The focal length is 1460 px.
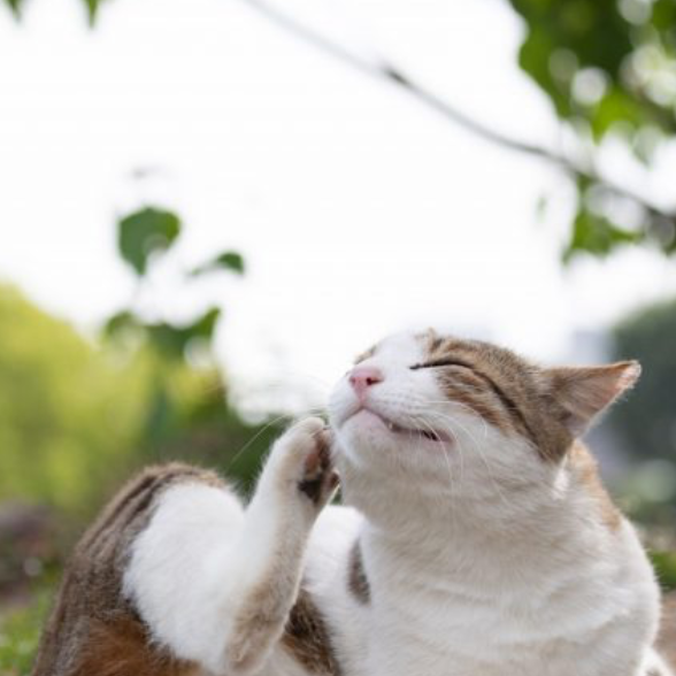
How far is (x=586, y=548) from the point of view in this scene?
3353mm

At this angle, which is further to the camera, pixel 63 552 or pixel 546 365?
pixel 63 552

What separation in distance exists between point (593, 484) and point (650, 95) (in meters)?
2.96

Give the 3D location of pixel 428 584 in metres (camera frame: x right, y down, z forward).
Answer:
(0.21, 0.57, 3.33)

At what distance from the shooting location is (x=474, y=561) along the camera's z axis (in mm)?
3294

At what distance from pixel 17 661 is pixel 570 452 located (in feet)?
9.45

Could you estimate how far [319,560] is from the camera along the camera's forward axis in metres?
3.80

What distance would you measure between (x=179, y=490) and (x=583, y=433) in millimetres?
1006

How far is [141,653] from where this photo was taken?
3.41m

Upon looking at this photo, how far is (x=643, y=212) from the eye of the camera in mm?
6037

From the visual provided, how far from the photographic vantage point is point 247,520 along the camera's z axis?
10.7ft

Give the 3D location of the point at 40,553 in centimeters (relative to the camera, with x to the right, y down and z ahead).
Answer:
(-222, 161, 1080)

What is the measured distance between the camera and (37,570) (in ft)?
33.9

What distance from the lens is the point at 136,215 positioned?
414cm

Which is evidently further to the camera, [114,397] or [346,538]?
[114,397]

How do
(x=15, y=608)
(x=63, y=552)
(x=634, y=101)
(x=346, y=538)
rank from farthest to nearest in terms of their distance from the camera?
(x=63, y=552), (x=15, y=608), (x=634, y=101), (x=346, y=538)

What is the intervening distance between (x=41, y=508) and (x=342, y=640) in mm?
9347

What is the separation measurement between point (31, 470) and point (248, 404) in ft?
95.2

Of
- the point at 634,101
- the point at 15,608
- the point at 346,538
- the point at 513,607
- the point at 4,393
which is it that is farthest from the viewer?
the point at 4,393

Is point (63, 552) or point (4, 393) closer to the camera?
point (63, 552)

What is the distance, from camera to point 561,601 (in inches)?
130

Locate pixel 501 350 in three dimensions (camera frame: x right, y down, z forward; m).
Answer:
(0.40, 0.03, 3.55)

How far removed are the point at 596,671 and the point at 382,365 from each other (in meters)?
0.85
